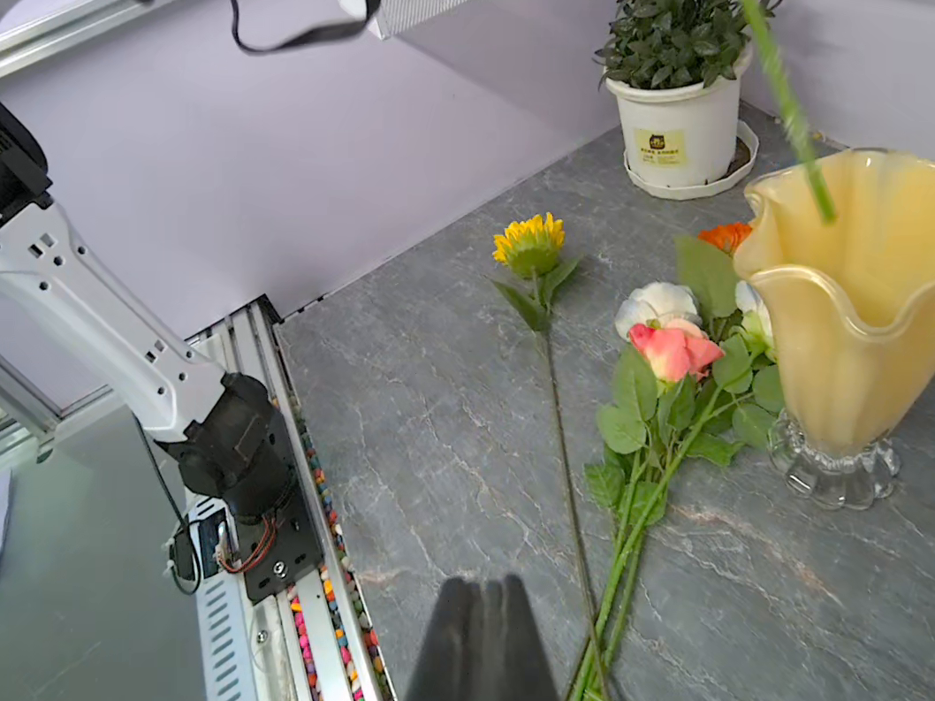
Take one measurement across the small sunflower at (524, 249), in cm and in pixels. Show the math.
Actual size ≈ 8.2 cm
Edge pixels: (495, 258), (564, 237)
Size in pixels = √((564 - 495)² + (258 - 237)²) = 72 px
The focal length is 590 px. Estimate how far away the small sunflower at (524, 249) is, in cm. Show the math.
Distance from the camera = focal length × actual size / size in pixels = 590 × 8.2 / 72 = 67.2 cm
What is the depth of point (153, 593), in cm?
55.9
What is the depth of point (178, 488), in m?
0.639
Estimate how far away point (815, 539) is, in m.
0.439
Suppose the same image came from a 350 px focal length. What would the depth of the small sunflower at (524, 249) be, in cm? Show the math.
Distance from the camera = focal length × actual size / size in pixels = 350 × 8.2 / 72 = 39.9 cm
